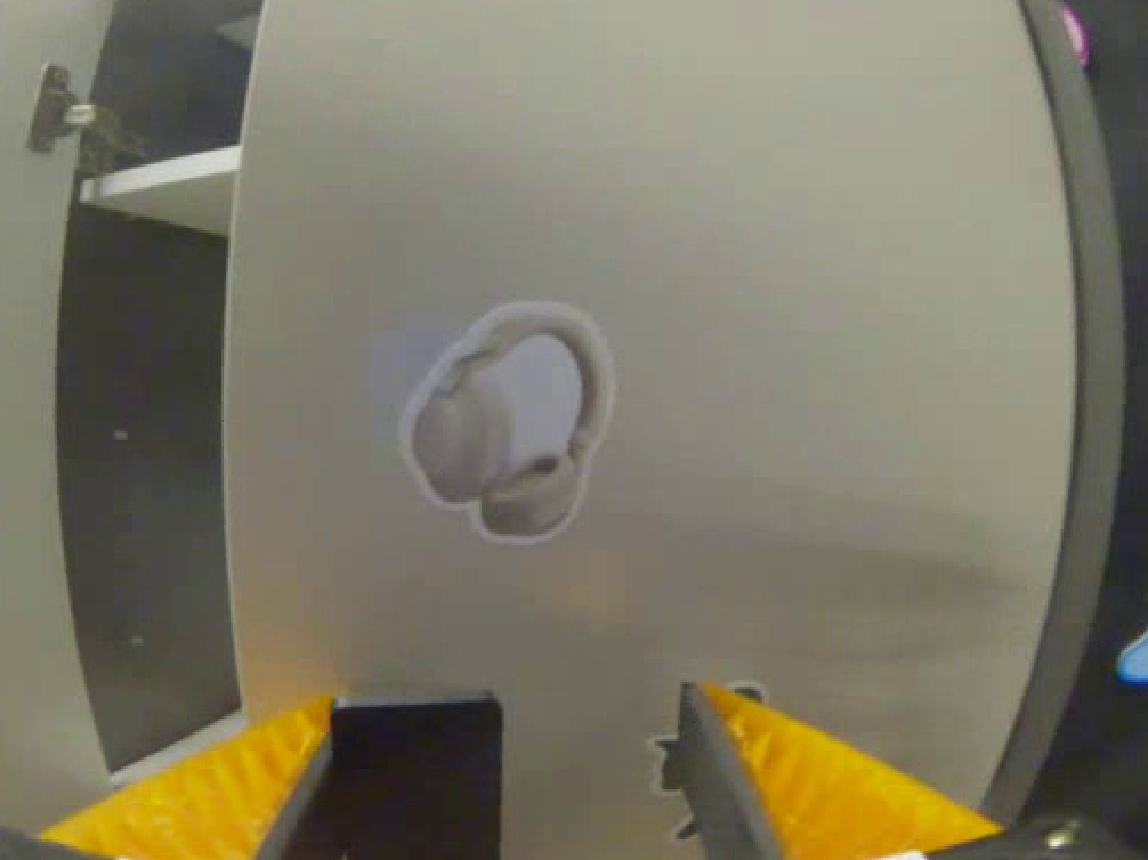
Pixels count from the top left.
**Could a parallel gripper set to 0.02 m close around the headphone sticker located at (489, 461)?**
nope

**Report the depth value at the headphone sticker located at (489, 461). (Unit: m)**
0.151 m.

